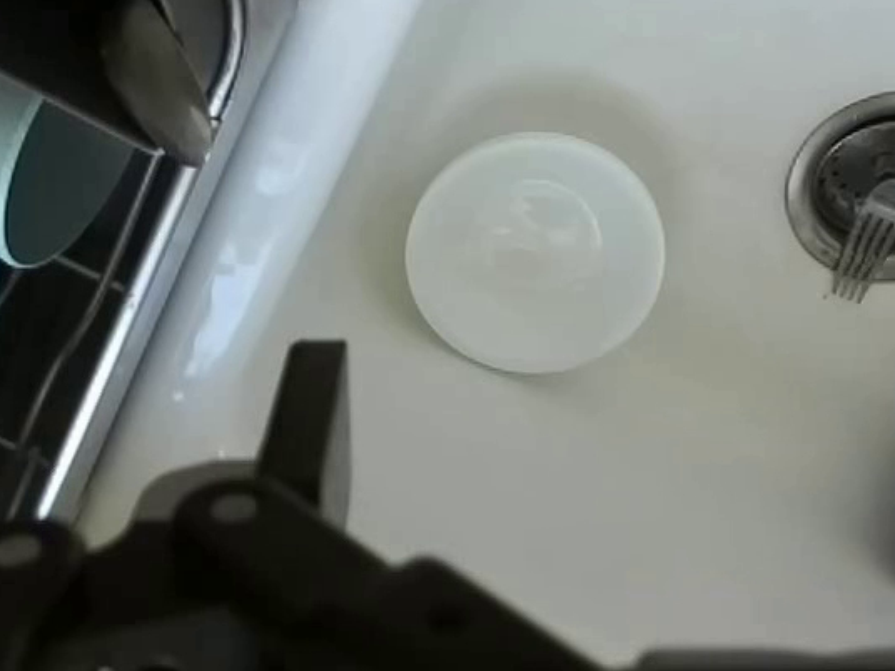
[request] Because of the drain, which side of the frame is the safe lane, right or left?
(A) right (B) left
[reply] B
[request] If the arm reached for the image centre instead of the drain, which way would it need to shift to reach the drain, left or right?
(A) left (B) right
[reply] B
